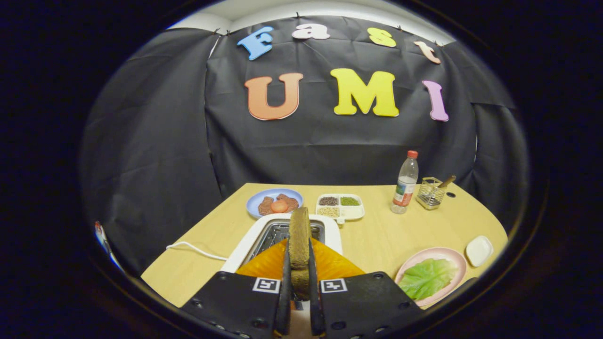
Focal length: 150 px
relative depth the blue plate near column 253, row 204 wrt the wooden tabletop near column 377, row 236	0.19m
3D dist the toaster near column 245, row 245 to pixel column 397, row 257	0.32m
closer to camera (the toaster near column 245, row 245 vs pixel column 247, row 231)	the toaster near column 245, row 245
